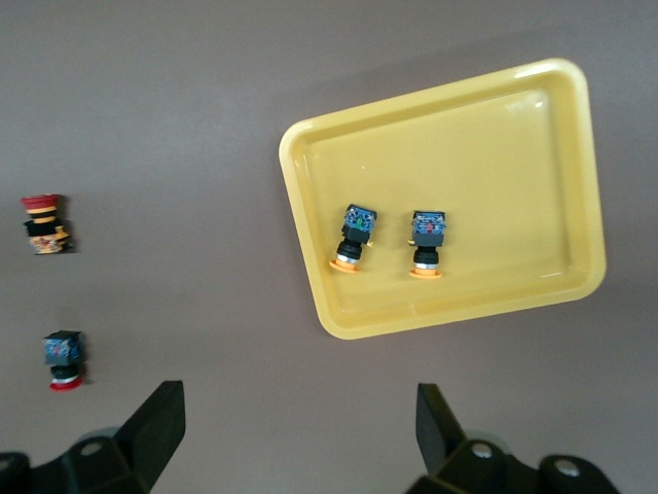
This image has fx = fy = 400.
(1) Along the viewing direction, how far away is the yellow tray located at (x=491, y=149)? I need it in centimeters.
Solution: 45.4
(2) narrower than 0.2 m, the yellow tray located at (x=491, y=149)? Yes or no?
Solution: no
